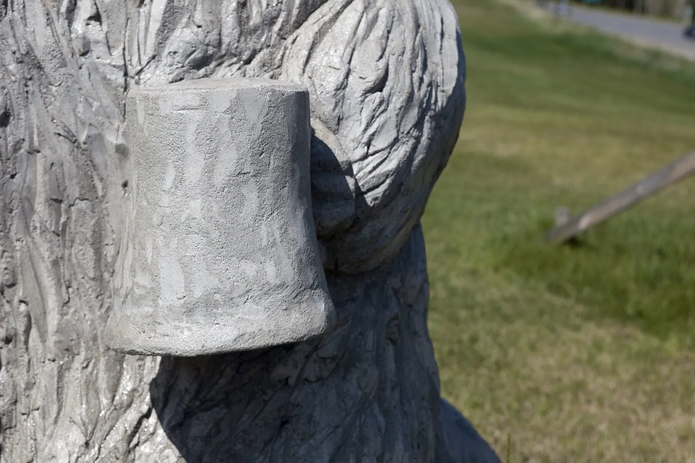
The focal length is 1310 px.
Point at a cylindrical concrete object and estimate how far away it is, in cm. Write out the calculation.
Location: (217, 222)
Endpoints: (209, 354), (226, 81)
Span in the image = √((226 - 209)² + (354 - 81)²) = 274 px
Physical span ≈ 29.0 cm
Distance = focal length × physical span / span in the image = 1310 × 29.0 / 274 = 138.6 cm
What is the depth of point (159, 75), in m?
1.493
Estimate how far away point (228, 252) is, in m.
1.382
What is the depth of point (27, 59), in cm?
148.6
